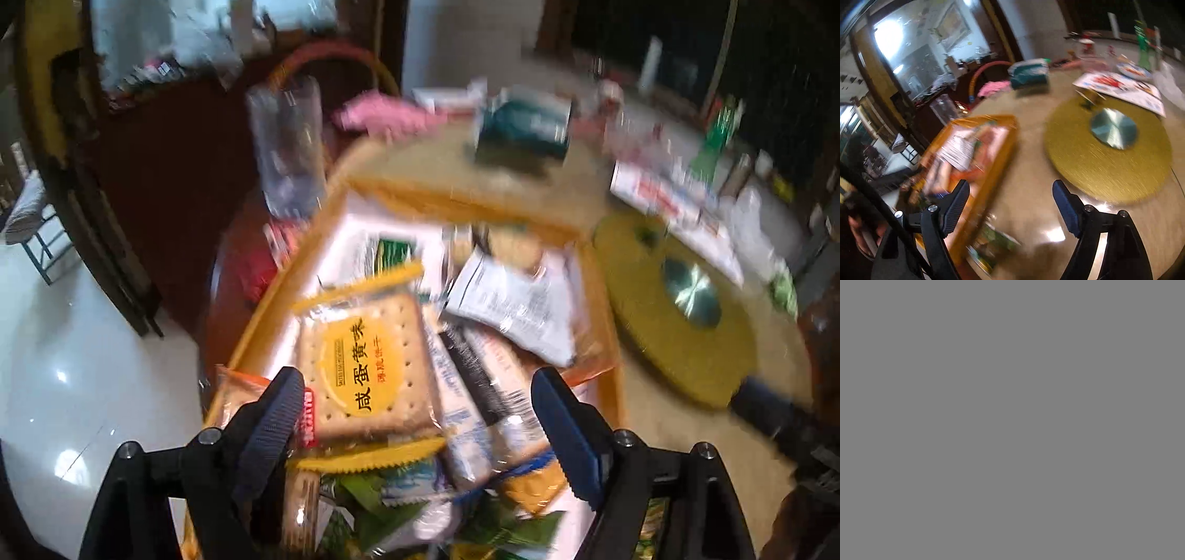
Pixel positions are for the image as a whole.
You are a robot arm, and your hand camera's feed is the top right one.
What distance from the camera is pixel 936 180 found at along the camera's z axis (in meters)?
0.203

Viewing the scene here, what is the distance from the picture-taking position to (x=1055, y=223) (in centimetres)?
17.0

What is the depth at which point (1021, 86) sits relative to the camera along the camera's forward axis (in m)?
0.439

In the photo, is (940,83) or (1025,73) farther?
(940,83)

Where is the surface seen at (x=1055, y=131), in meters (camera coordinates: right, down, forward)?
(0.096, -0.030, 0.271)

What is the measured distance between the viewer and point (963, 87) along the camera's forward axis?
45.26 inches

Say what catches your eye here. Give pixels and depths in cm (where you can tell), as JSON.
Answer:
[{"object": "green snack pack", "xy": [991, 247]}, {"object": "box", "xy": [999, 159], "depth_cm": 22.7}, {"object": "gold turntable mat", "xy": [1109, 155], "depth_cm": 18.6}, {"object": "teal tissue pack", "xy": [1030, 73], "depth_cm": 40.2}]

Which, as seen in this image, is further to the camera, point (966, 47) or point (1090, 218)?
point (966, 47)

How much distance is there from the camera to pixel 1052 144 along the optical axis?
0.826 feet

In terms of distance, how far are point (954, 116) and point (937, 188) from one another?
0.332 m

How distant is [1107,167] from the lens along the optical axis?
17.5 centimetres

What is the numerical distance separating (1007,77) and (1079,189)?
5.159ft

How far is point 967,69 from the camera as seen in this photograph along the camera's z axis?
115.2 cm

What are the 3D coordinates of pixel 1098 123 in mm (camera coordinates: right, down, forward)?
(184, -47, 235)

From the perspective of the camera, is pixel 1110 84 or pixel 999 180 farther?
pixel 1110 84

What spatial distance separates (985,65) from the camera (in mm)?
1180

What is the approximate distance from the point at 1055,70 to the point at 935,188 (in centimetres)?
64.8

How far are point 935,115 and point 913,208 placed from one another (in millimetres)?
1095
